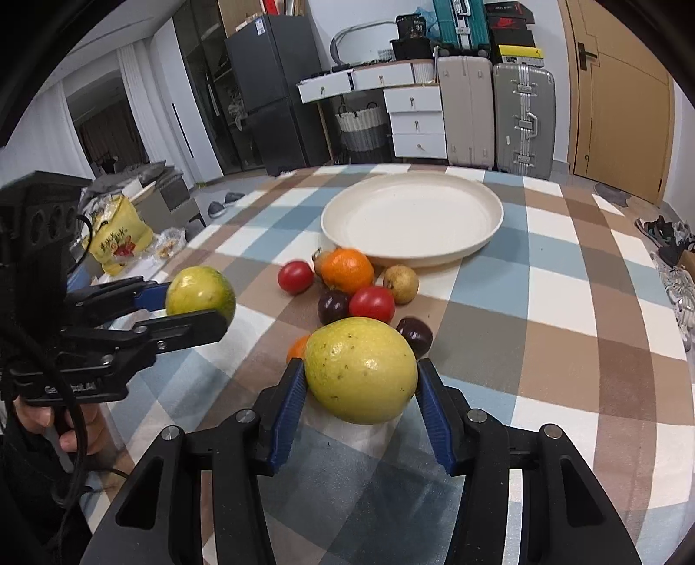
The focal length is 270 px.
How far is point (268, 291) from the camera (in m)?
0.253
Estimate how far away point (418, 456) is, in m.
0.129
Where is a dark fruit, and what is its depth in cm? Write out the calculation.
Position in the image: (416, 332)
Edges: (404, 317), (428, 351)
Size in the image = √((428 - 404)² + (351 - 317)²) = 42 px
Actual size ≈ 2.6 cm
Distance from the camera = focal length × actual size / size in the image = 270 × 2.6 / 42 = 16.7 cm
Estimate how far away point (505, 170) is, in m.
1.242
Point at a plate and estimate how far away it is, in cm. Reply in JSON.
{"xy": [418, 218], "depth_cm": 28.8}
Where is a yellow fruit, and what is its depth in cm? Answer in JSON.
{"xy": [360, 367], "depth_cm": 9.5}
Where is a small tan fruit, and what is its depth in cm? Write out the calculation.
Position in the image: (402, 279)
Edges: (390, 267), (413, 298)
Size in the image = √((413 - 390)² + (298 - 267)²) = 39 px
Actual size ≈ 2.9 cm
Distance from the camera = focal length × actual size / size in the image = 270 × 2.9 / 39 = 20.1 cm
